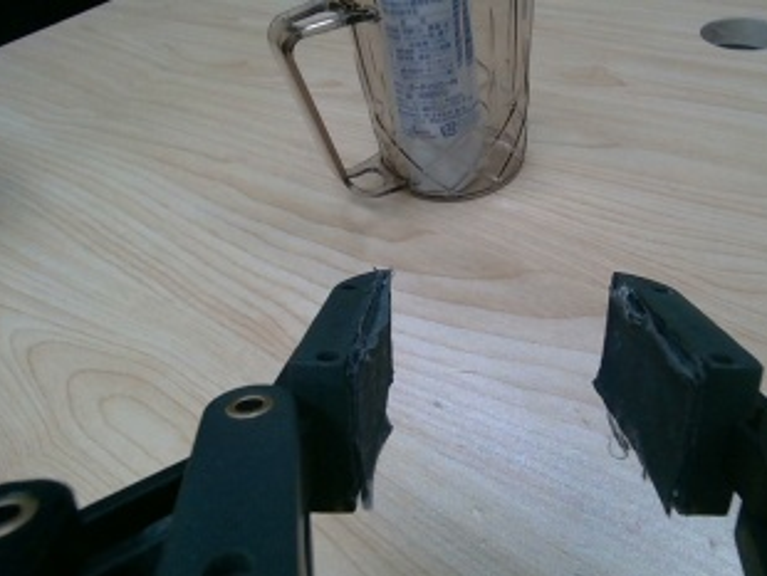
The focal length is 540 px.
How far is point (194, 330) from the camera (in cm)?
21.1
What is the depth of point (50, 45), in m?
0.450
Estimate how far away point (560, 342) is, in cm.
19.0
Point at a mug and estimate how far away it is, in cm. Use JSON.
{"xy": [441, 48], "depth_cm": 19.5}
